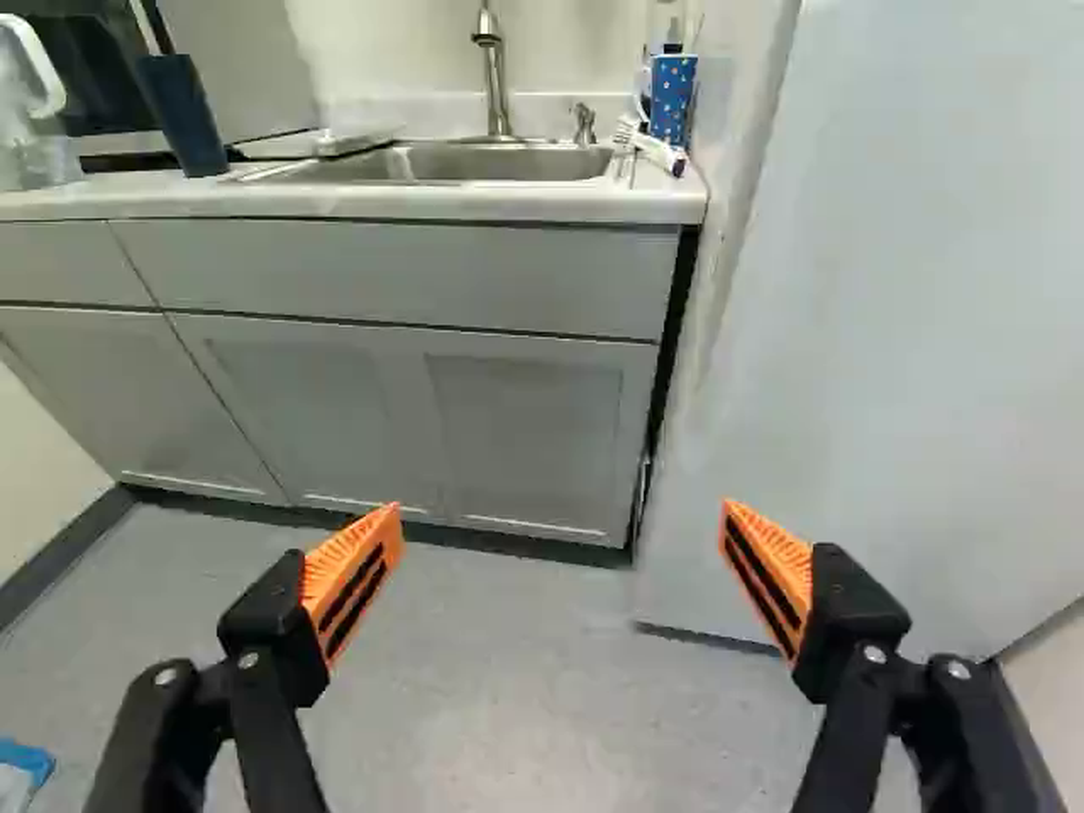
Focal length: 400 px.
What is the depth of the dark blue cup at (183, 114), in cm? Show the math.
Real span ≈ 8.1 cm
Edges: (158, 124), (208, 105)
Apparent span = √((208 - 158)² + (124 - 105)²) = 53 px
Depth = focal length × real span / apparent span = 400 × 8.1 / 53 = 61.1 cm
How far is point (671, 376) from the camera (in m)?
0.645
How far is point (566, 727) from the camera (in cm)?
72.3
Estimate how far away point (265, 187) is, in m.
0.575
